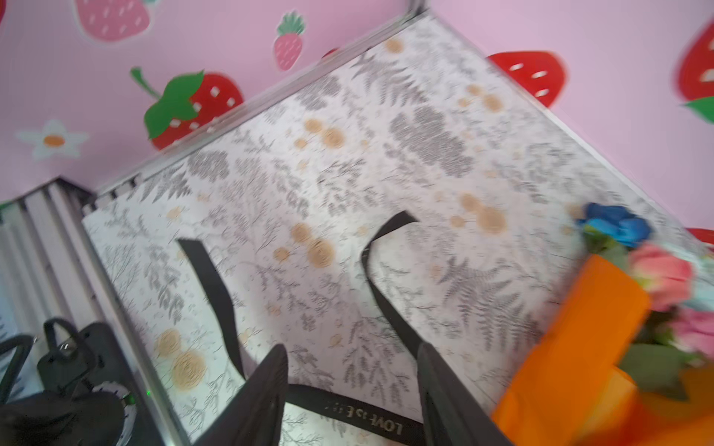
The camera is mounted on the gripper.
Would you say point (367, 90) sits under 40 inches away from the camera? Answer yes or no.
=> yes
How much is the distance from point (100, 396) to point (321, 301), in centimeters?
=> Somewhere around 24.2 centimeters.
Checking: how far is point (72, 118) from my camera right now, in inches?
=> About 12.7 inches from the camera.
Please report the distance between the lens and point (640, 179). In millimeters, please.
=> It's 434 millimeters away.
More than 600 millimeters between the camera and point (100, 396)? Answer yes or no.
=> no
